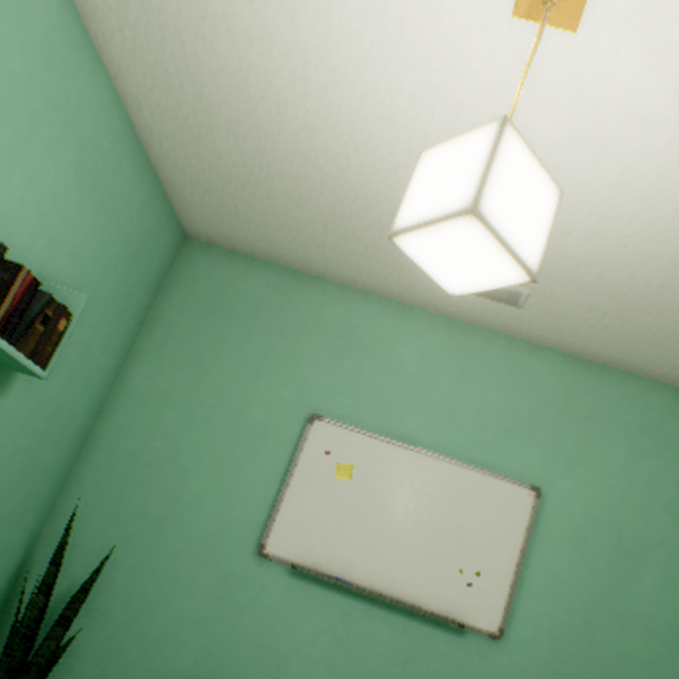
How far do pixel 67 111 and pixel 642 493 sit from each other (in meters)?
2.46

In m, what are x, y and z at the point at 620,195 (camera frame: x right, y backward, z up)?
(0.81, -1.84, 0.40)

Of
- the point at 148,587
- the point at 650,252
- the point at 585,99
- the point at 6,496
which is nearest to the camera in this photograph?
the point at 585,99

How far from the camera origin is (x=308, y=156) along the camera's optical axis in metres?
2.23

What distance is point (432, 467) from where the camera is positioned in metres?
2.51

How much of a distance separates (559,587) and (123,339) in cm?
205

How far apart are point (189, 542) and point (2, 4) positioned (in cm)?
178

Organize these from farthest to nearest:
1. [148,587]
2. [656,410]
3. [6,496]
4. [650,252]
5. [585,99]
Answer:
[656,410] → [148,587] → [6,496] → [650,252] → [585,99]

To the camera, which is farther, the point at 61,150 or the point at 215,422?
the point at 215,422

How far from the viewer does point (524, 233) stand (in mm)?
1126

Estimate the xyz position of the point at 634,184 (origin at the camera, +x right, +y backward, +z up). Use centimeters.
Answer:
(82, -179, 42)

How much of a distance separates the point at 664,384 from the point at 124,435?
2299 mm

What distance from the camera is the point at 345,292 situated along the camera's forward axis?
2.89 m

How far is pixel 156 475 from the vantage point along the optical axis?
8.45 feet

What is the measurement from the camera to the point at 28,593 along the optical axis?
240 cm

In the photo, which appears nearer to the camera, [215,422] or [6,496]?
[6,496]

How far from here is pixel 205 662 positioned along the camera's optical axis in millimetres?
2252

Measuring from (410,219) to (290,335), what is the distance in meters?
1.70

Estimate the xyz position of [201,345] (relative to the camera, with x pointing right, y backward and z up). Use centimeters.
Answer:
(-59, -282, -5)

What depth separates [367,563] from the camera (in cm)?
236

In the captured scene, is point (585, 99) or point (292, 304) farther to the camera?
point (292, 304)

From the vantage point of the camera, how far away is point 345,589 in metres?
2.34

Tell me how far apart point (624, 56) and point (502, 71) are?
286mm
